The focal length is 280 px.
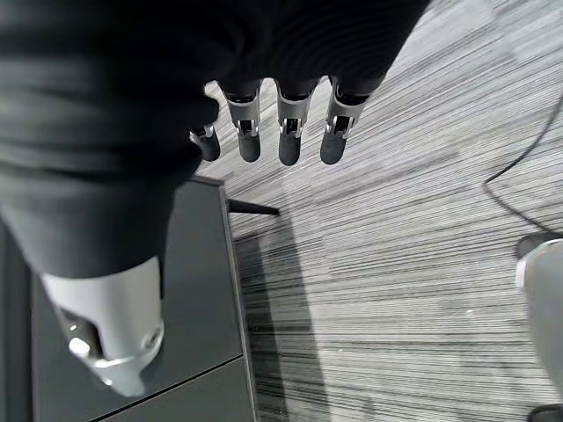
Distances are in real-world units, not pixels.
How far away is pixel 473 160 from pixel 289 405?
0.774 meters

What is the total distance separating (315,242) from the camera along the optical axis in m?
0.771

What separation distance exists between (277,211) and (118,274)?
0.800 m

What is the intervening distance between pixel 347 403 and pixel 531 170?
632 mm

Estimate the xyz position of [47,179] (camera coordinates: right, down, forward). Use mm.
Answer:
(-41, -8, 52)

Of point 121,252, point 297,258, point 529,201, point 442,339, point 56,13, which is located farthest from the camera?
point 297,258

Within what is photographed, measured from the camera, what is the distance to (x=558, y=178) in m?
0.465

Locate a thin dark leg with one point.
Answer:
(253, 208)

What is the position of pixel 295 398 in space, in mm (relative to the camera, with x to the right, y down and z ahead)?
(78, 496, 792)

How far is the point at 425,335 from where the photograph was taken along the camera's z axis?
587mm

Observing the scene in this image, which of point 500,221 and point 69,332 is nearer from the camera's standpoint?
point 69,332

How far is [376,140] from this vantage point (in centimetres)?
67.3

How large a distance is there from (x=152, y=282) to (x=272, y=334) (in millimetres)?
845

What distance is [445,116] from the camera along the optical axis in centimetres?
58.0

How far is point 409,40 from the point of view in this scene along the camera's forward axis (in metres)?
0.630

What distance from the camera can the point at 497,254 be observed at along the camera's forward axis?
1.696 ft

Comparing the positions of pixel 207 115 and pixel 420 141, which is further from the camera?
pixel 420 141

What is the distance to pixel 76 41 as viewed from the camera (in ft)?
0.141
